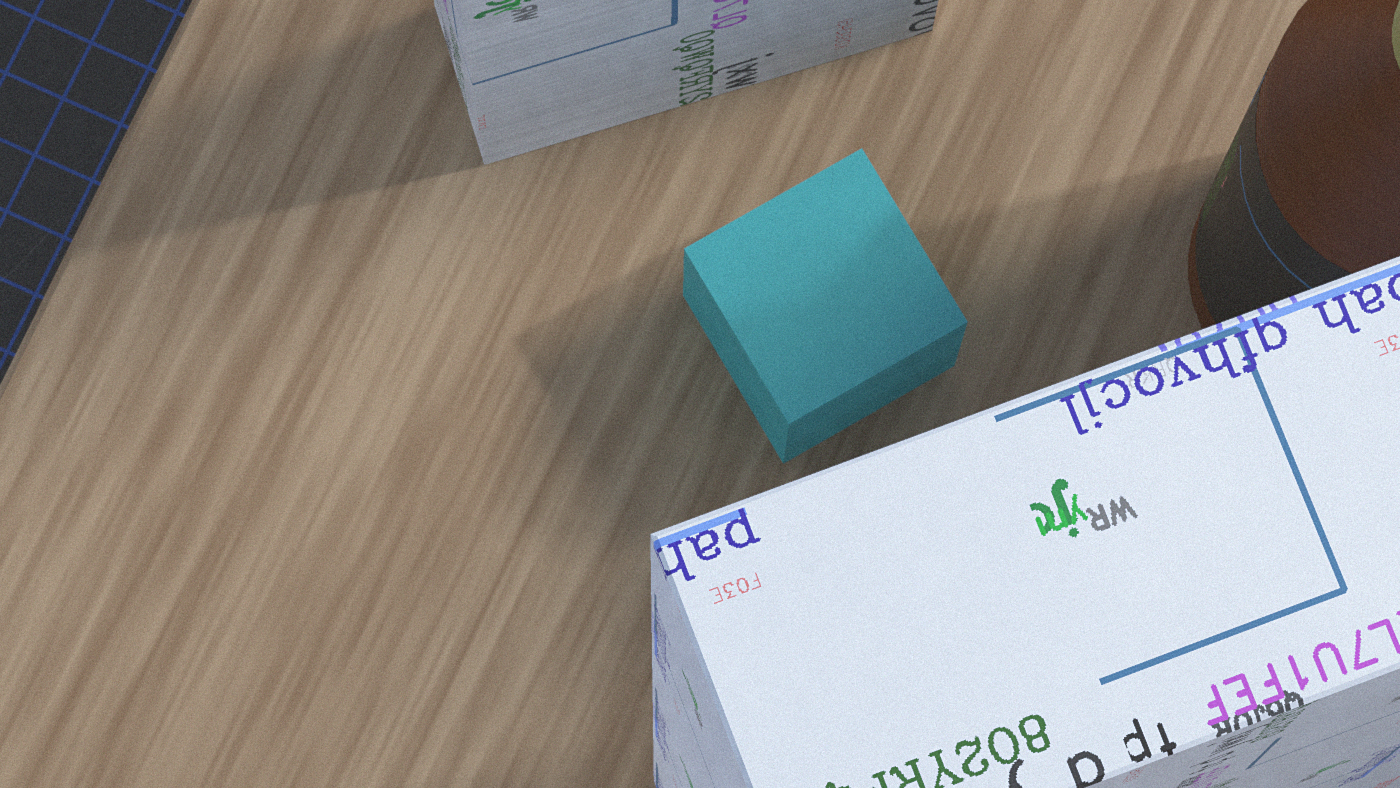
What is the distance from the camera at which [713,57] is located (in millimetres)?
952

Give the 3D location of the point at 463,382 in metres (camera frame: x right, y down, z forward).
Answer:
(-0.051, -0.002, 0.970)

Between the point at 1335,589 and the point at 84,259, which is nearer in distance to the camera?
the point at 1335,589

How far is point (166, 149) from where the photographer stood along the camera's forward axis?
38.57 inches

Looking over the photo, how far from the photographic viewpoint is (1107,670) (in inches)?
25.85

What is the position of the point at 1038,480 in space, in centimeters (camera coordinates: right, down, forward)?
(5.0, 1.3, 66.2)

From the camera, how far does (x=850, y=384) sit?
0.93 m

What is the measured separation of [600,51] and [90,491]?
0.15 metres

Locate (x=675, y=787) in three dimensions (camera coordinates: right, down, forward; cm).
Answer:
(-0.5, 7.6, 86.8)

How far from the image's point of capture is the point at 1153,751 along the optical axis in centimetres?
65.4

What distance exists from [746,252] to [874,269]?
0.087 feet

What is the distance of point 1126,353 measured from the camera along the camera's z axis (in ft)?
3.19

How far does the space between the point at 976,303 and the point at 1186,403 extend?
310 millimetres

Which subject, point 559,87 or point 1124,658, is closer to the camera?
point 1124,658

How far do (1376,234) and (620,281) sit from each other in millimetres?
199

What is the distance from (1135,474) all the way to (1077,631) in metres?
0.03

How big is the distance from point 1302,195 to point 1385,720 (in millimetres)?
131

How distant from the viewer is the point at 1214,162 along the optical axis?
98.1 cm

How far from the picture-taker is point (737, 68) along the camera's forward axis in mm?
966

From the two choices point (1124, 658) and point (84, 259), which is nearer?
point (1124, 658)

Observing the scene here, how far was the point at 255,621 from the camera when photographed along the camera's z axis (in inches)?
37.74
